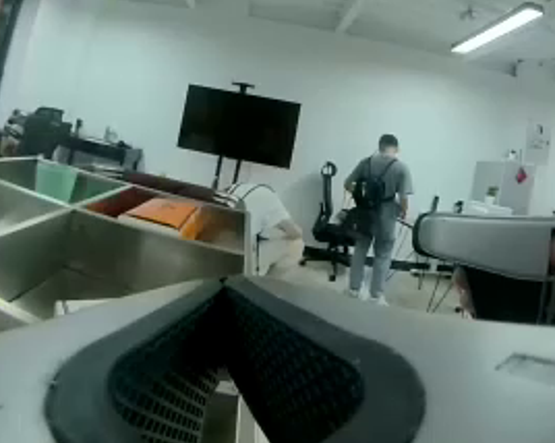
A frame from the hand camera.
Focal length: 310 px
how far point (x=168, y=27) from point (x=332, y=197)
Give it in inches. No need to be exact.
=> 108
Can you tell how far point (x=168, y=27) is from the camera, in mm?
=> 2941
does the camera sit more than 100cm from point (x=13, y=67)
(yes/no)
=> yes
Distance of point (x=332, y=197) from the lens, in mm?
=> 3583
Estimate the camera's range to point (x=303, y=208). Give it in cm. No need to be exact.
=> 360
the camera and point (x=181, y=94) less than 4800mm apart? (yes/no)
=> yes
